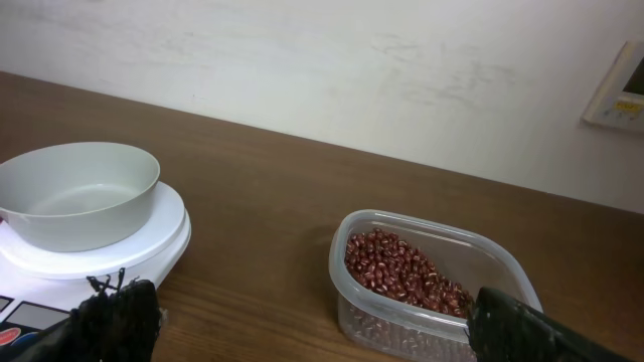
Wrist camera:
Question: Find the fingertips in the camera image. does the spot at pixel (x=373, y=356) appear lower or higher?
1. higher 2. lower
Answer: 2.

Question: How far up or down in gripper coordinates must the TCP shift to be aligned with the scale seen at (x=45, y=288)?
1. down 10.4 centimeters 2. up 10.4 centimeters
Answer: 1.

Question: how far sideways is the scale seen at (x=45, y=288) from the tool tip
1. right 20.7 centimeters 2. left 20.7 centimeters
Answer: 2.

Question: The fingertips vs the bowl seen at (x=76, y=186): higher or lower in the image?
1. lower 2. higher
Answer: 1.

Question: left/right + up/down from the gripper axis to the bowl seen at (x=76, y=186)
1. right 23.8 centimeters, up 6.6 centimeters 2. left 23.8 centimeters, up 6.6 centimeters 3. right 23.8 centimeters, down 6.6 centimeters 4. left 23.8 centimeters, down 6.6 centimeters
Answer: 4.

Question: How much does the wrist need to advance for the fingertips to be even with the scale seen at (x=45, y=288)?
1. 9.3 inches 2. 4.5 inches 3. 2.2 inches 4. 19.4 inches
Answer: 2.

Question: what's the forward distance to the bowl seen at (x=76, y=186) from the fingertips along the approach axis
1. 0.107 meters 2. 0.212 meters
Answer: 2.

